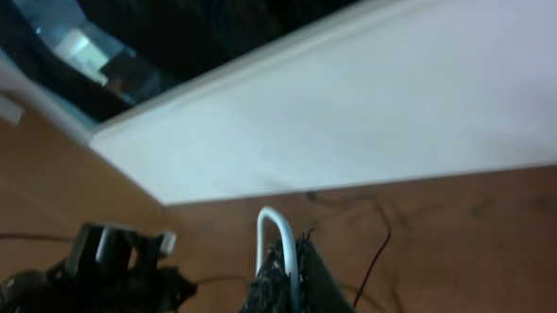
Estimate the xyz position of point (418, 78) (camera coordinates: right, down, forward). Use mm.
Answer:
(224, -125, 484)

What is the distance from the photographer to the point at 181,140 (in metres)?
0.839

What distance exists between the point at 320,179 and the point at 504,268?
0.409m

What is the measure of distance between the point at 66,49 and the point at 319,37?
681 mm

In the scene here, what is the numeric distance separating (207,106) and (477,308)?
626 mm

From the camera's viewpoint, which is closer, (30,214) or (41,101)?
(30,214)

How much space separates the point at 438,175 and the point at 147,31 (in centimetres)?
69.6

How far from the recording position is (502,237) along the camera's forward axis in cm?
49.3

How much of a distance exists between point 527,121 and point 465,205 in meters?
0.177

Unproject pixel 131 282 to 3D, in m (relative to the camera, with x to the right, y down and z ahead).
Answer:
(-0.212, 0.182, 0.441)

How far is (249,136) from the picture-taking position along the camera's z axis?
73.2 cm

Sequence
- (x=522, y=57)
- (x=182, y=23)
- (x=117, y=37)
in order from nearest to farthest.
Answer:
(x=522, y=57) → (x=182, y=23) → (x=117, y=37)

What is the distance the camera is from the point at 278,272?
0.073m

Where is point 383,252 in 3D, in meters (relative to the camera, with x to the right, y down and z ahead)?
(0.204, 0.186, 0.587)

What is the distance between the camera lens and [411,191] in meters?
0.645

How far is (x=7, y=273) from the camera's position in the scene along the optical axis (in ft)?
2.727

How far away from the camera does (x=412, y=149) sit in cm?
60.1

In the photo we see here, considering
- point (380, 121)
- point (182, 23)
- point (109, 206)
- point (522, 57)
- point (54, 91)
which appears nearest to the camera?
point (522, 57)

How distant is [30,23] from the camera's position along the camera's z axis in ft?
2.467

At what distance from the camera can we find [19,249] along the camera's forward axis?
33.70 inches

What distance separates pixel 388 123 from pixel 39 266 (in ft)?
3.350

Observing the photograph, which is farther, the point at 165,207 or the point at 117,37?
the point at 165,207

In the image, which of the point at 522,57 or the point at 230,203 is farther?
the point at 230,203
